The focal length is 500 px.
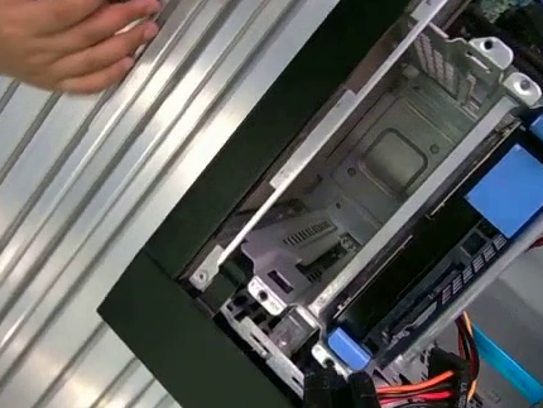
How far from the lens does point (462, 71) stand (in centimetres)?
20.4

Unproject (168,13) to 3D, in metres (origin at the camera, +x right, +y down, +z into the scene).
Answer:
(-0.078, -0.146, 0.380)

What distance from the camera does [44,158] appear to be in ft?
1.401

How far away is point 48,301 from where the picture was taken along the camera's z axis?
17.33 inches

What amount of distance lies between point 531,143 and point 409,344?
0.286 ft

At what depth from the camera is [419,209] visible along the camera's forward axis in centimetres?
18.4

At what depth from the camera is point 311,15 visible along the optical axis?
0.343 m

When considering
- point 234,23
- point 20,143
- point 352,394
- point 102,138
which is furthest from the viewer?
point 20,143

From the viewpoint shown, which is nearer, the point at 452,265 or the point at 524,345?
the point at 452,265

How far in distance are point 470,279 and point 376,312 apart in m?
0.037

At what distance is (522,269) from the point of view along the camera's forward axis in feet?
1.014

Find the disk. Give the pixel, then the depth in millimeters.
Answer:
[447,284], 181 millimeters

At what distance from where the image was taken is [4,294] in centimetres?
45.4

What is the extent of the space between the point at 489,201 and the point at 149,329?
0.136m

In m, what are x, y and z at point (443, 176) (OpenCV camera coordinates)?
(0.062, -0.010, 0.176)

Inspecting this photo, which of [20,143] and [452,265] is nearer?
[452,265]

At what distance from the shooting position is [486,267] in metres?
0.180

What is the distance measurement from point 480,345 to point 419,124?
0.513 ft
